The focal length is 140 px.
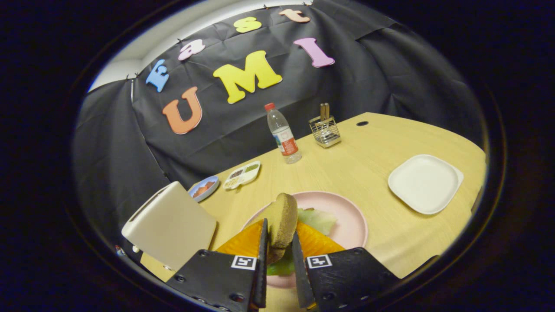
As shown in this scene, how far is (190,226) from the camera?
0.20m

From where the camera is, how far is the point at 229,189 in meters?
0.49

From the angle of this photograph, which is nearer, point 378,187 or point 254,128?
point 378,187

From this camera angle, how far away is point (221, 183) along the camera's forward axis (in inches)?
23.22

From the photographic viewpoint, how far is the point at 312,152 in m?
0.50

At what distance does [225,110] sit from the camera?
2.471 ft

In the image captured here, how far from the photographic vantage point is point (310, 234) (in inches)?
4.13

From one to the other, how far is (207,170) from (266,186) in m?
0.64

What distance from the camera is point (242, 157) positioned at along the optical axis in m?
0.85

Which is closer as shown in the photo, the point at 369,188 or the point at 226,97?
the point at 369,188

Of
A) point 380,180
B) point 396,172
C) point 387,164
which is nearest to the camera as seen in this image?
point 396,172

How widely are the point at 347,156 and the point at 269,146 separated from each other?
0.55m

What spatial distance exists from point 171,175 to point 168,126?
40.0 cm

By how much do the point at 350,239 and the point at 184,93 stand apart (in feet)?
3.66

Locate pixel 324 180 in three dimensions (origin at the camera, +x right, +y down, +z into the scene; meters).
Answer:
(0.102, 0.061, 0.323)

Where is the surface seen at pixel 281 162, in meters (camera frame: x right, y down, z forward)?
(-0.001, 0.018, 0.541)

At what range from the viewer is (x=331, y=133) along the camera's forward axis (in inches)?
17.63

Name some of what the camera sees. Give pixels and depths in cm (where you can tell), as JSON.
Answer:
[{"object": "pink plate", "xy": [347, 212], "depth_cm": 18.2}, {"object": "cream toaster", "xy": [171, 222]}, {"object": "small blue dish", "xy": [203, 188]}, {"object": "wire holder", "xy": [324, 130]}, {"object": "water bottle", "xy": [283, 134]}, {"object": "white square tray", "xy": [424, 183]}]
